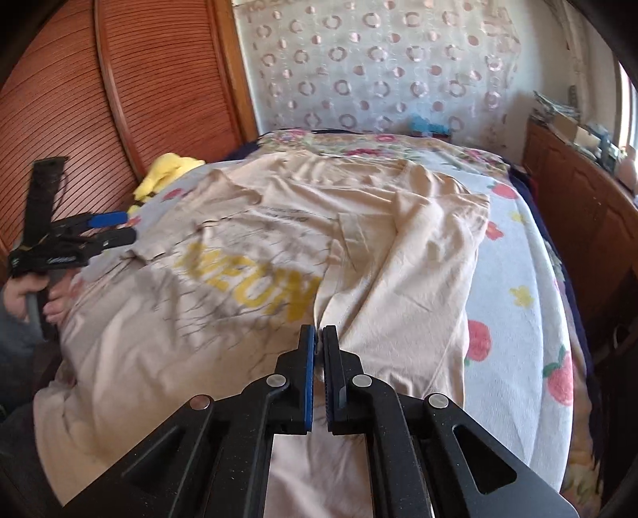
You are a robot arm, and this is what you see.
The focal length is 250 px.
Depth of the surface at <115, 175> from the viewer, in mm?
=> Approx. 646 millimetres.
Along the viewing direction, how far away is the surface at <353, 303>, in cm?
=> Approx. 15.3 centimetres.
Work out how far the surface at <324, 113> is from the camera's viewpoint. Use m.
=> Approx. 1.776 metres.
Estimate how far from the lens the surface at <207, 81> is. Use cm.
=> Approx. 88.0 centimetres.
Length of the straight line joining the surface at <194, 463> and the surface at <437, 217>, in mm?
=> Approx. 221 millimetres.
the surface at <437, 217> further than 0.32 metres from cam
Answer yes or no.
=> No.
